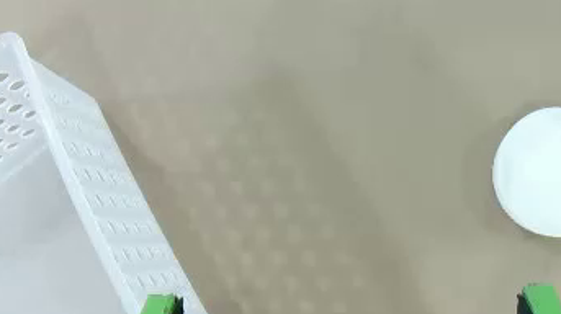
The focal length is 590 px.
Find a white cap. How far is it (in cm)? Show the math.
Location: (553, 170)
Opposite edges: (556, 107), (556, 237)
Apparent size = 237 - 107 = 130 px
Real size: about 5.6 cm
Distance = focal length * real size / apparent size = 590 * 5.6 / 130 = 25.4 cm
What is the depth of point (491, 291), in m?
0.247
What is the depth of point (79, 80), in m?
0.278
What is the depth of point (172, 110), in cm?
27.1
